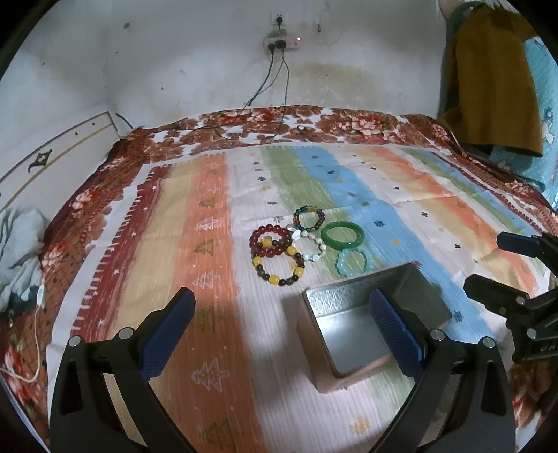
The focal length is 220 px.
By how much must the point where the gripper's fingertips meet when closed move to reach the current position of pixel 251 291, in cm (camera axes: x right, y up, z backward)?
(-4.0, -4.5, -14.0)

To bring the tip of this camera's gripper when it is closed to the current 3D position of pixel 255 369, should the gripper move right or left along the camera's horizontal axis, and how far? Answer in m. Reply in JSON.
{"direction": "left", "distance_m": 0.028}

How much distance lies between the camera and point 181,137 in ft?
2.592

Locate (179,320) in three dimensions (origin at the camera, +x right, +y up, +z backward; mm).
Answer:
(-49, -43, -88)

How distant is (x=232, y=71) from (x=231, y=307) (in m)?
1.098

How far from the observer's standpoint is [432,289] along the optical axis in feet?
0.614

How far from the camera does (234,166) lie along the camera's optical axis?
0.586 metres

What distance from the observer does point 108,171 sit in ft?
1.940

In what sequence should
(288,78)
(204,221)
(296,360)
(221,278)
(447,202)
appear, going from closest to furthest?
(296,360) → (221,278) → (204,221) → (447,202) → (288,78)

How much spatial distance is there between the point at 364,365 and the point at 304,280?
0.166m

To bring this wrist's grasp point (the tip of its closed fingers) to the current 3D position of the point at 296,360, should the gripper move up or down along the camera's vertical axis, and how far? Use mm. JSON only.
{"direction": "down", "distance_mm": 104}

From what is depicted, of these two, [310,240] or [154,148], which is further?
[154,148]

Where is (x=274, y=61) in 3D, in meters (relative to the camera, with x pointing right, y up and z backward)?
(-0.040, 0.861, -0.848)

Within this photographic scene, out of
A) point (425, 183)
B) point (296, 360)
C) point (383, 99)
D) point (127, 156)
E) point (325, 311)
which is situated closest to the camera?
point (296, 360)

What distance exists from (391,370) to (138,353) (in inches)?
9.54

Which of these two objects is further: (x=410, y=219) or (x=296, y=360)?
(x=410, y=219)

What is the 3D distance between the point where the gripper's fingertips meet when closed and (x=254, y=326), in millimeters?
129

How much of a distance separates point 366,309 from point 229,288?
0.597ft

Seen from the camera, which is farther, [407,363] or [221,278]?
[221,278]

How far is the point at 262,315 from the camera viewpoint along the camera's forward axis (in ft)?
0.798

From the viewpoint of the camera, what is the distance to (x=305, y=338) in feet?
0.638

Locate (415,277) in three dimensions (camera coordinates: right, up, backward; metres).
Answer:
(0.156, -0.056, -0.213)

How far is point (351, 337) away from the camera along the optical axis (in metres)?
0.221

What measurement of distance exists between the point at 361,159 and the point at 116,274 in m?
0.732

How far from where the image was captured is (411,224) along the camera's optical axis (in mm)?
389

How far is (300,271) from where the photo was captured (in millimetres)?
292

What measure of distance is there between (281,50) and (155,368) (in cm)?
121.3
